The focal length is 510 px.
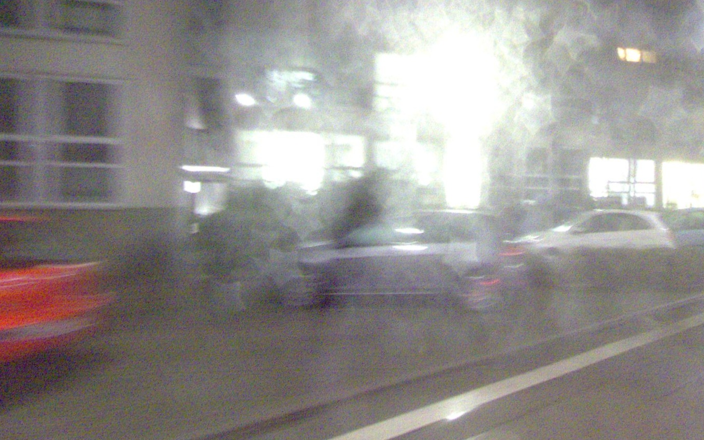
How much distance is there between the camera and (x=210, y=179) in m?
20.3

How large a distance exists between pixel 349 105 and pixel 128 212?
10.6 meters

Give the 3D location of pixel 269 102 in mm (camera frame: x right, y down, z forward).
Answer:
(-3099, -4305, 19799)

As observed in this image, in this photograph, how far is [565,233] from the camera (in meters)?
11.8

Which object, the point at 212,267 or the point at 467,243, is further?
the point at 212,267

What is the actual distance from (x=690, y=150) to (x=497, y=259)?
3066cm

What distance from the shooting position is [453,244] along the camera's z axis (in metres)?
7.41

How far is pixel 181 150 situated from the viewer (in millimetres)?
18474

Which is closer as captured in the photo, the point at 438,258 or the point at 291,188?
the point at 438,258

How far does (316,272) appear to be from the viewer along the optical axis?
7.88 meters

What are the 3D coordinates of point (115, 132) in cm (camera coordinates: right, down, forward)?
(-546, -195, 1240)

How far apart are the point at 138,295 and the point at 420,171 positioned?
15307 millimetres

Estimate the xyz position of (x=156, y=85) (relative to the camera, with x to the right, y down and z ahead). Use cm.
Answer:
(-535, -357, 1457)

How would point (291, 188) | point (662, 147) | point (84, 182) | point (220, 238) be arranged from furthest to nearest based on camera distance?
1. point (662, 147)
2. point (291, 188)
3. point (84, 182)
4. point (220, 238)

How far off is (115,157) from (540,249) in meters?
10.1

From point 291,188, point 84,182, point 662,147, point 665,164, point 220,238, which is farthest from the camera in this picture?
point 665,164

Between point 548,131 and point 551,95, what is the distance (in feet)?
5.44

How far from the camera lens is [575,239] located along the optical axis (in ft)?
38.2

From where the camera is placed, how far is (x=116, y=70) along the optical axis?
40.3 feet

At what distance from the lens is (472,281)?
7.45 m

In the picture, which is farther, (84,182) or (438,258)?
(84,182)

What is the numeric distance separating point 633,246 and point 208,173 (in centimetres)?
1402

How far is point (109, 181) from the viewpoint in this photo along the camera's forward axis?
41.2 ft
